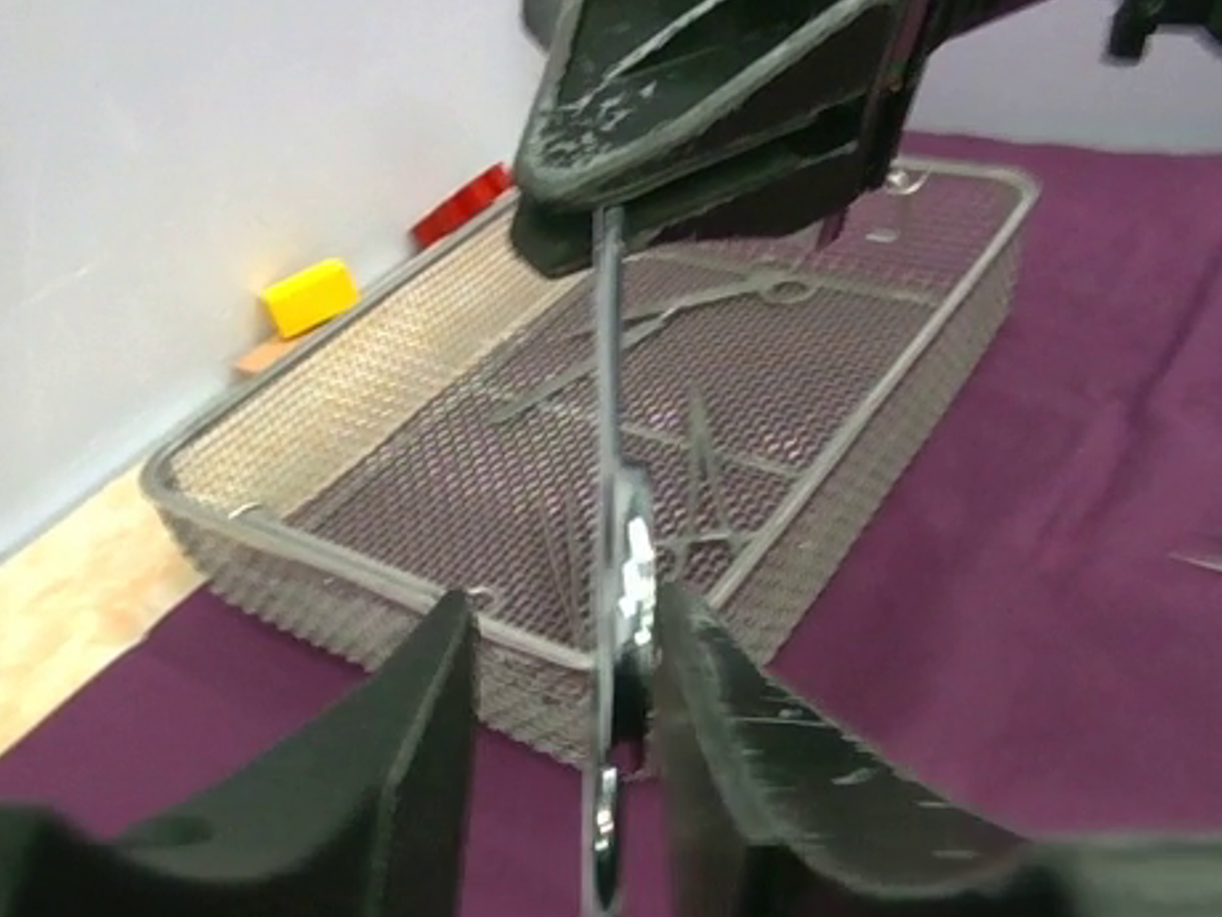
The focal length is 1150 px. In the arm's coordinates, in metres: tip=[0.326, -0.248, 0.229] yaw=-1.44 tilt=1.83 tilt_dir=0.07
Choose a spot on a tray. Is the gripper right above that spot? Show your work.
Tray: at (354, 490)
Where the gripper would land: below the picture
Error right in the picture ≈ -0.142 m
Error up in the picture ≈ 0.324 m
Picture right, in the arm's axes = (cos(yaw), sin(yaw)) = (cos(-1.44), sin(-1.44)) = (0.130, -0.991)
Picture up, in the arm's axes = (-sin(yaw), cos(yaw)) = (0.991, 0.130)
Move = error right × picture right + error up × picture up = -0.142 × (0.130, -0.991) + 0.324 × (0.991, 0.130) = (0.303, 0.183) m
Target = tip + move = (0.326, -0.248) + (0.303, 0.183) = (0.629, -0.065) m
Length of the move = √(0.303² + 0.183²) = 0.354 m
Lined up (within 0.02 m)? 0.354 ≥ 0.02, so no
